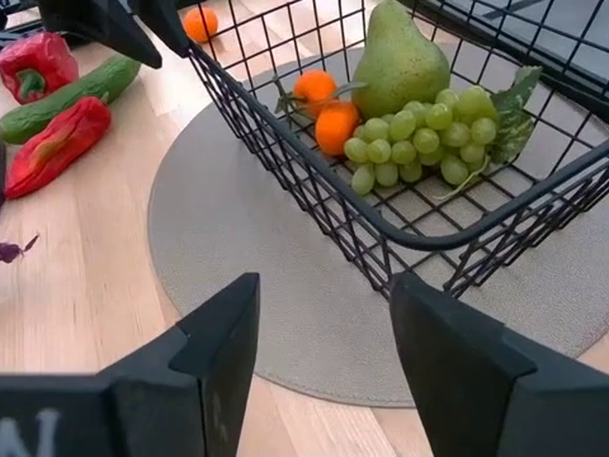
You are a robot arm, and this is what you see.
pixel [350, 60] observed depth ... 44 centimeters.
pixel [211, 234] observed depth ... 30 centimeters.
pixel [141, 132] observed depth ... 40 centimeters.
